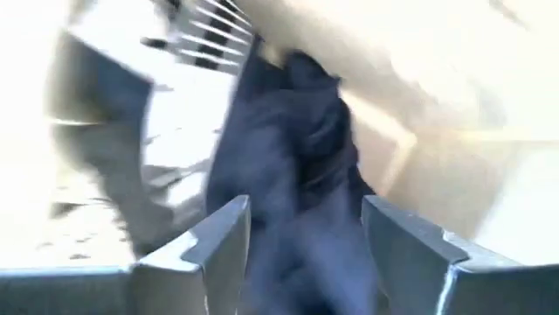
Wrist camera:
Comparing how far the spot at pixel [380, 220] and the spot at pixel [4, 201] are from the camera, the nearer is the spot at pixel [380, 220].
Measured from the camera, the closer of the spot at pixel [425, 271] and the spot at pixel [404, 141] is the spot at pixel [425, 271].
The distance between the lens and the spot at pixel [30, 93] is 24 cm.
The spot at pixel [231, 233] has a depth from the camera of 8 cm.
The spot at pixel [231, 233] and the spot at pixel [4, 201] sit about 28 cm from each other.
